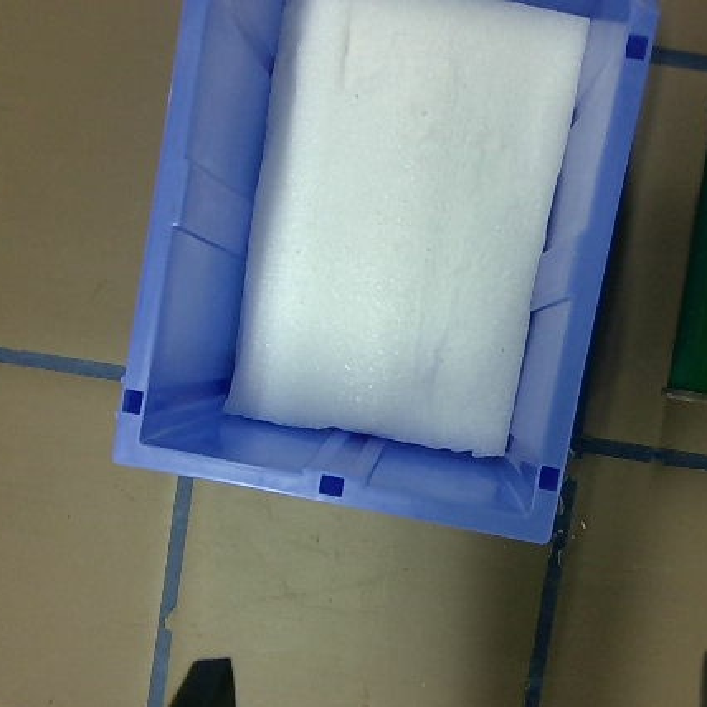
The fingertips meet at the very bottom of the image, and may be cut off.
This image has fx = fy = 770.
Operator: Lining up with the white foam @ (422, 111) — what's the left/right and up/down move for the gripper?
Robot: left: 0.4 cm / up: 18.9 cm
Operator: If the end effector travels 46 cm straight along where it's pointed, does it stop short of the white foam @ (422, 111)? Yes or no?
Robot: no
